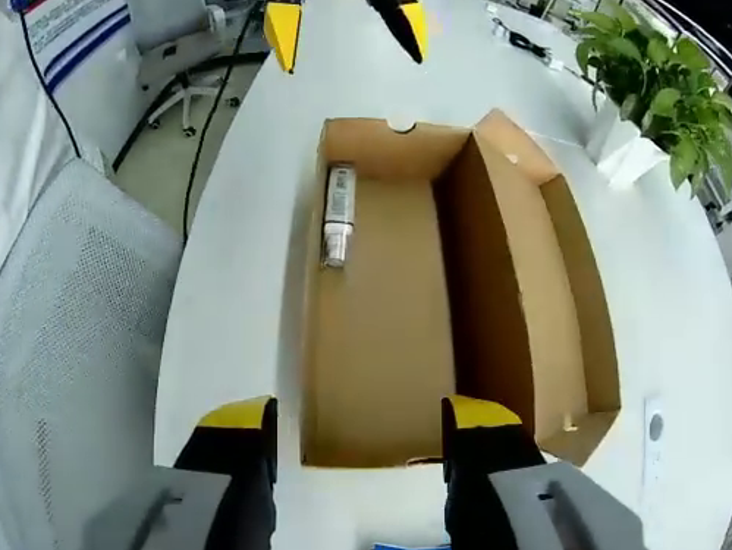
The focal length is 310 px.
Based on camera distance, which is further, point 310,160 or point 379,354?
point 310,160

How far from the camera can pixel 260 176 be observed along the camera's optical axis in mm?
352

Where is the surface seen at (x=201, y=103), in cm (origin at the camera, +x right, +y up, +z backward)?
(-106.1, 110.5, -156.9)

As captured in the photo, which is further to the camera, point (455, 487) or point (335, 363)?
point (335, 363)

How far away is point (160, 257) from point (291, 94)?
0.331m

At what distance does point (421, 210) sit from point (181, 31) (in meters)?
1.961

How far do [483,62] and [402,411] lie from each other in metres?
0.723

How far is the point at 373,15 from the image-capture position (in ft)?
2.131

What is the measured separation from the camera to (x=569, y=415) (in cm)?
20.5

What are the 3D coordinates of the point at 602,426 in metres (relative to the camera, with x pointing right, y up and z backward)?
(0.206, -0.134, -0.186)

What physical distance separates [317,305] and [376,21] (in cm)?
79.0

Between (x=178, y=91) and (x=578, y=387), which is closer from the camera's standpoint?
(x=578, y=387)

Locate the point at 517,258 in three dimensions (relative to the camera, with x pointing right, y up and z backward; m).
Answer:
(0.120, 0.012, -0.226)

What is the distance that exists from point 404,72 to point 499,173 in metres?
0.353

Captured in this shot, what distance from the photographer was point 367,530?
203 mm

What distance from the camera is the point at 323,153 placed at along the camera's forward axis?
0.285m

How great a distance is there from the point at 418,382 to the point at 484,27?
3.461ft

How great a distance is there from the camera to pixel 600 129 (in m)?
0.388

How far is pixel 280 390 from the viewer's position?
0.831 ft

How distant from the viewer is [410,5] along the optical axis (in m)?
0.155

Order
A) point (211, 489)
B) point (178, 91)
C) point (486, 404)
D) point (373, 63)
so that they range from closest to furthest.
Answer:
point (211, 489) < point (486, 404) < point (373, 63) < point (178, 91)

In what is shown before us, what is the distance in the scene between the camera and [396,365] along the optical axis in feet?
0.875

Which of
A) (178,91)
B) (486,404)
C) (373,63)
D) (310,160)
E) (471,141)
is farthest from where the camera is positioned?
(178,91)
